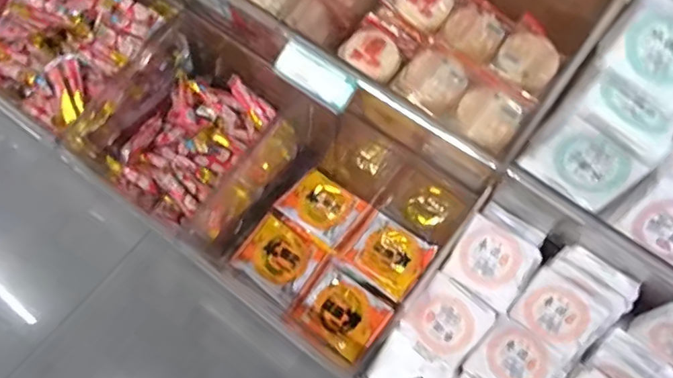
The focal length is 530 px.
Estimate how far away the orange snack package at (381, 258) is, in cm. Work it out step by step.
Edge pixels: (357, 235), (419, 278)
Physical size ~ 12.2 cm
Size in the image = sqrt((419 - 357)**2 + (278 - 235)**2) = 75 px
Depth = focal length * physical size / size in the image = 530 * 12.2 / 75 = 86.2 cm
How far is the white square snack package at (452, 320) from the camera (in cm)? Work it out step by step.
Edge pixels: (411, 299), (473, 348)
Physical size ~ 9.1 cm
Size in the image = sqrt((473 - 411)**2 + (348 - 299)**2) = 79 px
Depth = focal length * physical size / size in the image = 530 * 9.1 / 79 = 61.1 cm
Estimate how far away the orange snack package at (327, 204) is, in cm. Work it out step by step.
Edge pixels: (293, 185), (353, 229)
Physical size ~ 12.5 cm
Size in the image = sqrt((353 - 293)**2 + (229 - 185)**2) = 74 px
Depth = focal length * physical size / size in the image = 530 * 12.5 / 74 = 89.5 cm
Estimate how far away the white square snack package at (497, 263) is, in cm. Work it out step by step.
Edge pixels: (507, 217), (459, 285)
Physical size ~ 9.5 cm
Size in the image = sqrt((507 - 459)**2 + (285 - 217)**2) = 83 px
Depth = focal length * physical size / size in the image = 530 * 9.5 / 83 = 60.7 cm
